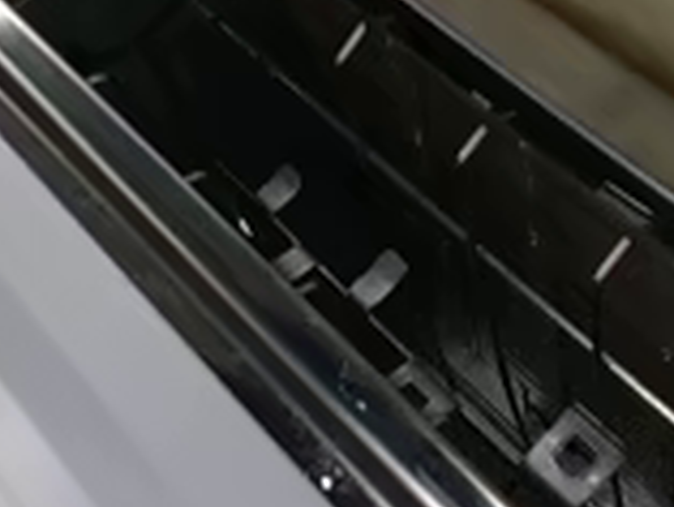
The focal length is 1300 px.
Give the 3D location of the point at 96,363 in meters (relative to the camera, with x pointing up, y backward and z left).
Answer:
(-0.013, -0.154, 0.029)

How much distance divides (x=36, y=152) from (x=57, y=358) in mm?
30

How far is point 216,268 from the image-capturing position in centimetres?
15.7

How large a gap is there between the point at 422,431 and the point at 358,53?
0.065 metres

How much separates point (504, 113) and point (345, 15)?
31 millimetres

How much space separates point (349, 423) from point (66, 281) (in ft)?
0.135

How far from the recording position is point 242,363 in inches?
5.92

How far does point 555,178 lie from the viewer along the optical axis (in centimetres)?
16.5

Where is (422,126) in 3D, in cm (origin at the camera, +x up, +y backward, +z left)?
(1.8, -18.5, -1.2)

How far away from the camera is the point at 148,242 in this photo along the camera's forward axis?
6.31 inches

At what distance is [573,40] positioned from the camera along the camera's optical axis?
163mm

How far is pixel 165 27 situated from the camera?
0.208 m

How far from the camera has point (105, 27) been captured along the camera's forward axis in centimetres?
20.2

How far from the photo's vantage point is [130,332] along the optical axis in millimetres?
155

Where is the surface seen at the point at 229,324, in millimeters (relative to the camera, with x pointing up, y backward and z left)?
(-8, -153, 13)

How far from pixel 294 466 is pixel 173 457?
14 mm

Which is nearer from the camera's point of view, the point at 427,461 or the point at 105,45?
the point at 427,461

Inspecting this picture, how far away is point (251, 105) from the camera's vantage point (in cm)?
22.4
